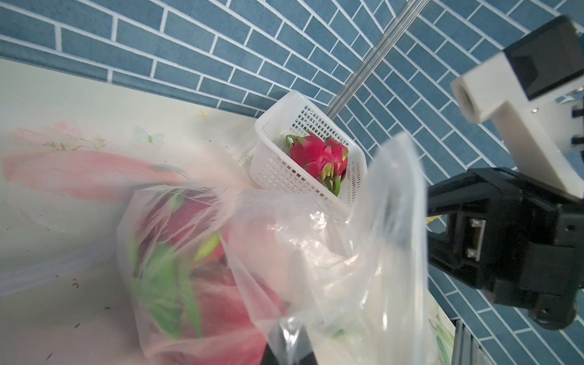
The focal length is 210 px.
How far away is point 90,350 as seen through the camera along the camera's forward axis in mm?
165

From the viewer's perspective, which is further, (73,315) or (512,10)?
(512,10)

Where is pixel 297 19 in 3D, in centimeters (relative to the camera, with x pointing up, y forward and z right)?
(33.2, 49.7, 1.2)

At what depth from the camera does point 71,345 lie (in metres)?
0.161

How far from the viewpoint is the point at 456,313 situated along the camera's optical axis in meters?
0.594

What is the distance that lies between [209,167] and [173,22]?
0.236 meters

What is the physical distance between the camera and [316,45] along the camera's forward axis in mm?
576

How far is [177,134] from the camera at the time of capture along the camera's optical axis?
1.255 ft

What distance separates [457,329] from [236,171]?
67.1 cm

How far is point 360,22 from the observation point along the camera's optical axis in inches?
23.44

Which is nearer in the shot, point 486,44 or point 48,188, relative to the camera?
point 48,188

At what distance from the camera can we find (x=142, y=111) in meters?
0.365

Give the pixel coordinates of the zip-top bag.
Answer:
[318, 258]

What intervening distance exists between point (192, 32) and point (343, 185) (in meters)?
0.431

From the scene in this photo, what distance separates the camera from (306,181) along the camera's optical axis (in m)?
0.360

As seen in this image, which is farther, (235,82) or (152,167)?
(235,82)

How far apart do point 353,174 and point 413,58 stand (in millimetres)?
381

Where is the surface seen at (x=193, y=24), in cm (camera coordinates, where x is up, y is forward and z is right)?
(26.1, 39.7, -17.6)
